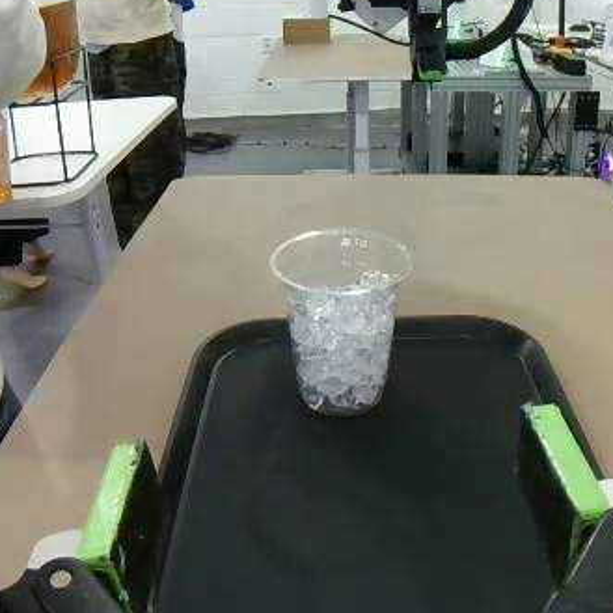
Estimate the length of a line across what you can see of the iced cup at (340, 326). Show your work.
Physical size ≈ 12.7 cm
Endpoints: (340, 230), (340, 414)
Size in pixels = 414 - 230 = 184 px
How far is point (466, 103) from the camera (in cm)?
263.5
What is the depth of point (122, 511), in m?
0.11
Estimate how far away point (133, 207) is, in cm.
240.8
